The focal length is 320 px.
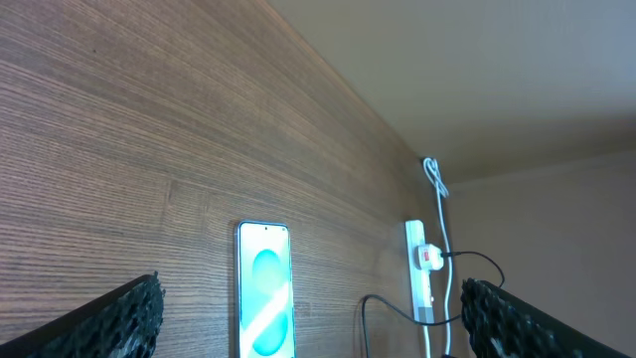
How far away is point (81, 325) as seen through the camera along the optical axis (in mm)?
65

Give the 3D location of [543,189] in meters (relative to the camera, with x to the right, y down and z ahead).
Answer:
(0.640, 0.027, 0.911)

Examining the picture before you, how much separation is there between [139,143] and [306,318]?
0.24 metres

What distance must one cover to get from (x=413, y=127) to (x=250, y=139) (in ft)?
1.65

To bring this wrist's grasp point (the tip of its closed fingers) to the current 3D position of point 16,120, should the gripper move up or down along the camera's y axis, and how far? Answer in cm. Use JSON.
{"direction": "up", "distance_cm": 6.8}

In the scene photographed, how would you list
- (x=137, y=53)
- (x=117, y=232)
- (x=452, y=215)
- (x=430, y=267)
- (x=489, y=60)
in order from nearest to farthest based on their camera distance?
(x=117, y=232)
(x=137, y=53)
(x=489, y=60)
(x=430, y=267)
(x=452, y=215)

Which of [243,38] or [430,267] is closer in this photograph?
[243,38]

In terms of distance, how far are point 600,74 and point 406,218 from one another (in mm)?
435

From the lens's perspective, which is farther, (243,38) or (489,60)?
(489,60)

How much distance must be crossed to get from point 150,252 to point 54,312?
6.2cm

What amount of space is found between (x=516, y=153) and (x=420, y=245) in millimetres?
436

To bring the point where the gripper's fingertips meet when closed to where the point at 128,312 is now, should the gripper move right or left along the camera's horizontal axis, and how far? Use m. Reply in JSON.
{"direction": "left", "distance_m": 0.046}

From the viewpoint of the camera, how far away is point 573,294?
807 mm

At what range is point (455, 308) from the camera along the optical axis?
854 millimetres

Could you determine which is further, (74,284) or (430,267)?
(430,267)

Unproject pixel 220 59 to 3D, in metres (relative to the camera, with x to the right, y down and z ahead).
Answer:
(-0.101, -0.124, 0.330)

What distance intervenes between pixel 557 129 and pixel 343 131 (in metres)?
0.57

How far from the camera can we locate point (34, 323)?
169 millimetres

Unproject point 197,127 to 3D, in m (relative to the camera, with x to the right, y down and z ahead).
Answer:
(-0.109, -0.047, 0.288)

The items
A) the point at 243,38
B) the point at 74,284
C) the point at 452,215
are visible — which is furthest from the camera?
the point at 452,215

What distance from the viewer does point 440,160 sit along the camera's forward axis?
91.2 centimetres

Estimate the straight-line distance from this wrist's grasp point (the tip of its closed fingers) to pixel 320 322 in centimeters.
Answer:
30.6

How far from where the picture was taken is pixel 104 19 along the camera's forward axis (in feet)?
0.78

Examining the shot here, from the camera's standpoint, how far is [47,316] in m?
0.17

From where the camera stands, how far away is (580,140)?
0.81 meters

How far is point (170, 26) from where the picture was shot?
0.941 ft

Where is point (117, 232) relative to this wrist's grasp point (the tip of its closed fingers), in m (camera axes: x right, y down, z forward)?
(-0.133, 0.001, 0.118)
